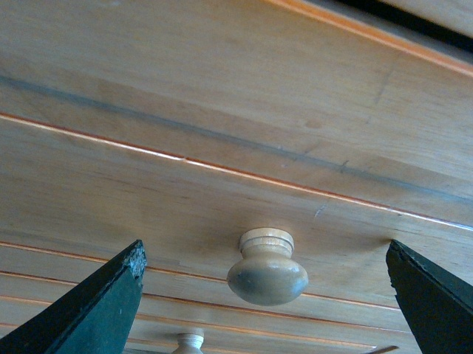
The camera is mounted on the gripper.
From the camera, how far is the pale round knob? Reply in plain English.
The camera is separated from the pale round knob by 8.5 cm.
